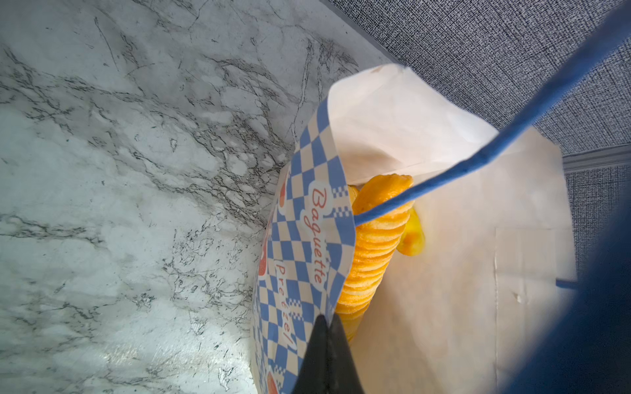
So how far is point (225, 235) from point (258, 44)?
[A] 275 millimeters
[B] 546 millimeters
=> A
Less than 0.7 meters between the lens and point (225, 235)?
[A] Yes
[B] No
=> A
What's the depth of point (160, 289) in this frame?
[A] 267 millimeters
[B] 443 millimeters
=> A
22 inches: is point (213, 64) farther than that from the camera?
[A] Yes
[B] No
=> B
